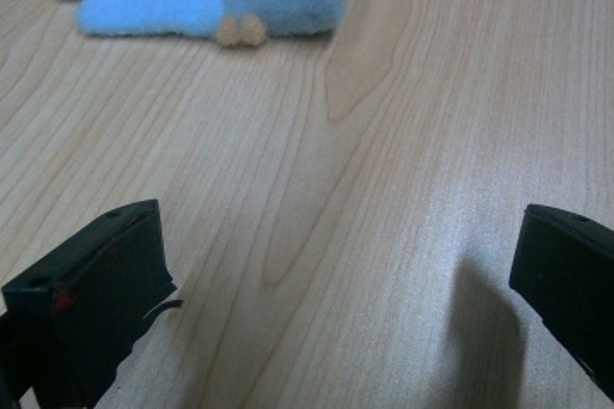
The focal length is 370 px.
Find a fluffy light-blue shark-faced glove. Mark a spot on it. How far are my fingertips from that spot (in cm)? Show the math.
Where the fingertips would meet: pixel (335, 229), depth ≈ 11.4 cm
Fluffy light-blue shark-faced glove: pixel (236, 21), depth ≈ 13.5 cm
Forward = object depth - fingertip depth = 13.5 - 11.4 = 2.1 cm
Right of the fingertips ≈ -3.4 cm
Down from the fingertips ≈ -7.5 cm
Distance = sqrt(forward^2 + right^2 + down^2) = sqrt(2.1^2 + (-3.4)^2 + (-7.5)^2) = 8.5 cm
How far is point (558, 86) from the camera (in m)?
0.130
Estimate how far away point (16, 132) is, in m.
0.127
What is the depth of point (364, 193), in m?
0.114
